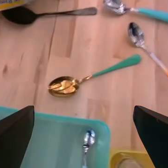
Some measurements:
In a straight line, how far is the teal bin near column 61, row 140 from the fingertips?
The fingertips are 184 millimeters from the teal bin near column 61, row 140.
